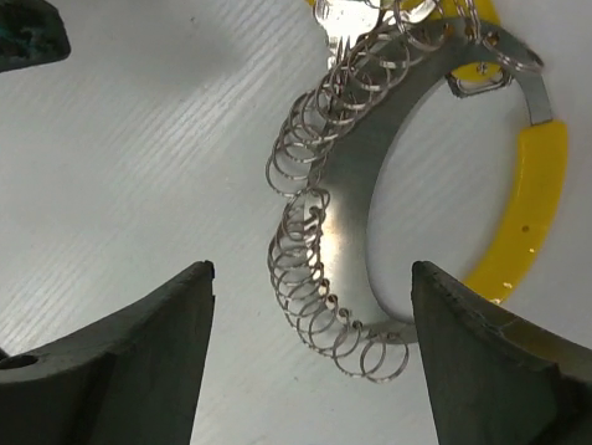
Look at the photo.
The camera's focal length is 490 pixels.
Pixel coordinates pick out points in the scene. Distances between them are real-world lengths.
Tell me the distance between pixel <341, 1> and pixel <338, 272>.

Around 10.7 centimeters

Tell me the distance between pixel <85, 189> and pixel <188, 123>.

Around 5.8 centimeters

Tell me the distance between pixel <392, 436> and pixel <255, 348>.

Around 7.7 centimeters

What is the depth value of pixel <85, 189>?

Around 21.9 centimeters

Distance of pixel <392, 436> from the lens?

Around 22.5 centimeters

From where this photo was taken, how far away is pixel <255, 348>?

Around 22.6 centimeters

